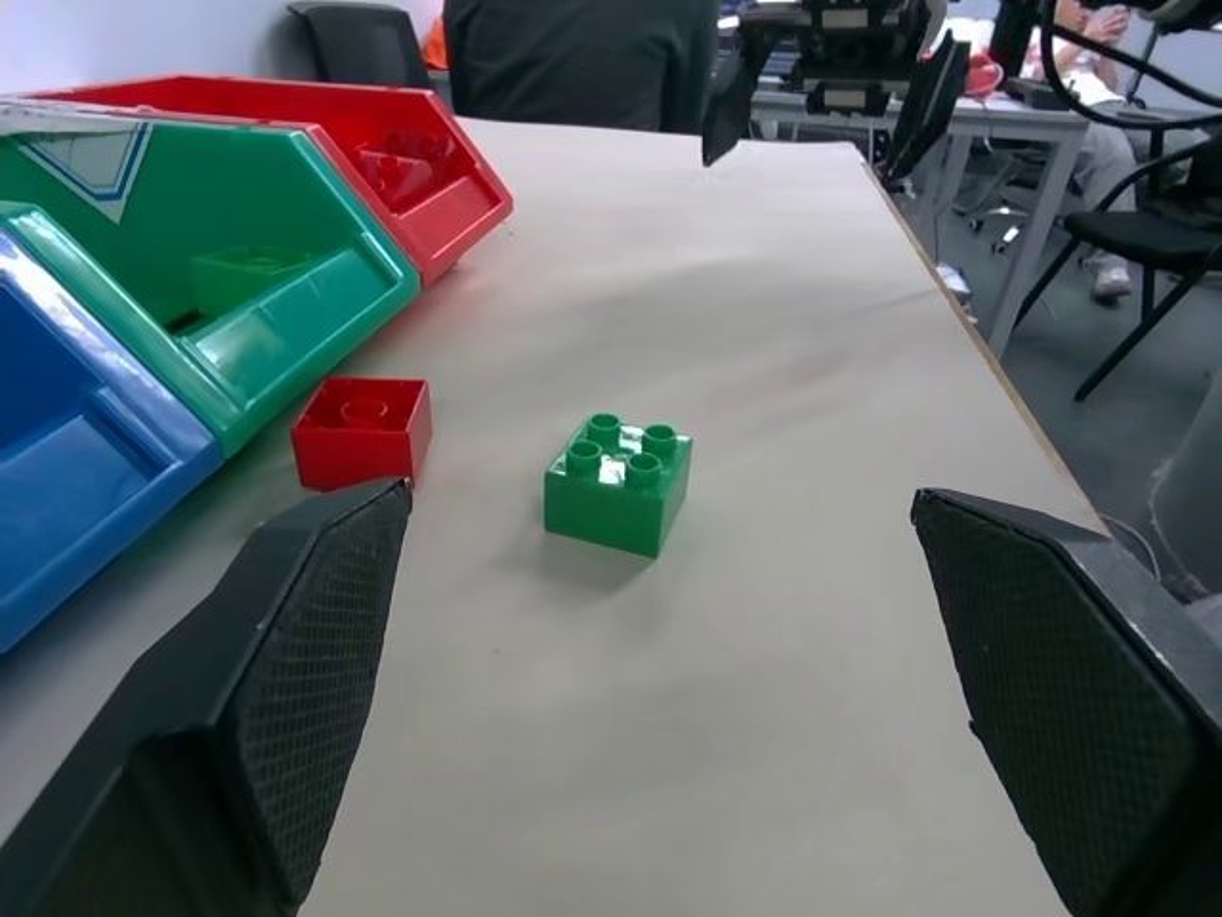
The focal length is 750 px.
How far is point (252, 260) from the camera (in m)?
0.261
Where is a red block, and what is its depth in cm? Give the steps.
Position in the image: (363, 428)
Endpoints: (293, 433), (430, 433)
Span in pixels = 430 − 293 = 137 px
Real span ≈ 3.9 cm
Distance from the camera = focal length × real span / span in pixels = 750 × 3.9 / 137 = 21.4 cm
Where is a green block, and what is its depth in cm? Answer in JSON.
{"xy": [617, 482], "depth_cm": 19.6}
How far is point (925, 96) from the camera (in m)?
0.309
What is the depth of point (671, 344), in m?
0.313
